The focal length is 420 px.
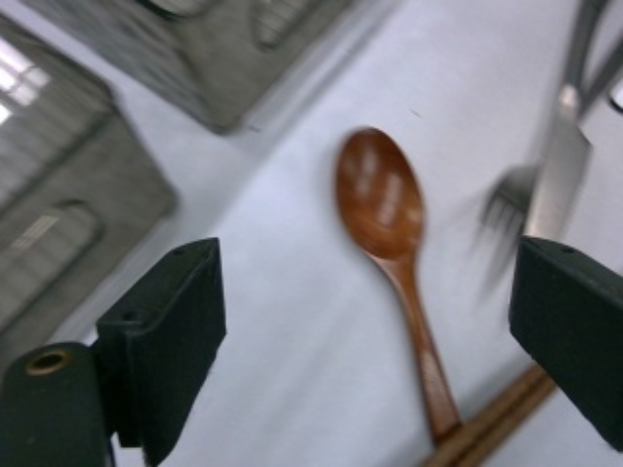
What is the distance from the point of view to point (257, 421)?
178 mm

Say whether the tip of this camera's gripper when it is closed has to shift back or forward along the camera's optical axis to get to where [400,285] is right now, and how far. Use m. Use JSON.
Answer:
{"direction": "forward", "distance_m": 0.073}

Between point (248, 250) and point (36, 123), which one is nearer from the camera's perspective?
point (36, 123)

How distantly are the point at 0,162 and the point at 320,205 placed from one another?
0.126 metres

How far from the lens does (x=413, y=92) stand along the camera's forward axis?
231mm

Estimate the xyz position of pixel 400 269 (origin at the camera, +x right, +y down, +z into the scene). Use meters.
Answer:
(0.040, 0.016, 0.188)

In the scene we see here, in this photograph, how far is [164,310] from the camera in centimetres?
7.1

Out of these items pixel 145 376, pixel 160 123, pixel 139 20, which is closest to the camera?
pixel 145 376

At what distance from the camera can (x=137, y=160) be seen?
16.5 cm

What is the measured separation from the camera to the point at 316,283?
0.646 ft

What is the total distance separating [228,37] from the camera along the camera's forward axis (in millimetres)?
172

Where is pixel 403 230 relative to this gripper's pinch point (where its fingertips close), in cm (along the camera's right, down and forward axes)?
(2.7, -0.9, 8.2)

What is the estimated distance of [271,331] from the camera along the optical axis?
19.0 centimetres

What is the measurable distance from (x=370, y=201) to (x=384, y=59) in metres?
0.097

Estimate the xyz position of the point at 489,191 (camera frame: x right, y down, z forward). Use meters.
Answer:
(0.091, -0.021, 0.211)

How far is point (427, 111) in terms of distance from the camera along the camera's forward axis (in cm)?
22.7

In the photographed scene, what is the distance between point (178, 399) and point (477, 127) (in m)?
0.205

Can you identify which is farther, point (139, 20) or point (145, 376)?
point (139, 20)

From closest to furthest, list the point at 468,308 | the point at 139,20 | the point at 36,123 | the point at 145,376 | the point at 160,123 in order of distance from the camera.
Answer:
1. the point at 145,376
2. the point at 36,123
3. the point at 139,20
4. the point at 468,308
5. the point at 160,123

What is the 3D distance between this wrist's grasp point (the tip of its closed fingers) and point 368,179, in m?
0.087

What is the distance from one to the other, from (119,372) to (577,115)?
0.791 ft

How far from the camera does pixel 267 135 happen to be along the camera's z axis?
22.3 cm

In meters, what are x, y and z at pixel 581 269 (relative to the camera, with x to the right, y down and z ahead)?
(0.051, 0.007, 0.077)

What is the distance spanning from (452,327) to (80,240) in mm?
159

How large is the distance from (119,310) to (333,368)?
129 millimetres

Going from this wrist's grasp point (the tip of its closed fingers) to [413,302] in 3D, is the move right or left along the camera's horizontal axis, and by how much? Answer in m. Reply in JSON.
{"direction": "right", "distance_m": 0.029}

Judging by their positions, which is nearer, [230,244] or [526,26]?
[230,244]
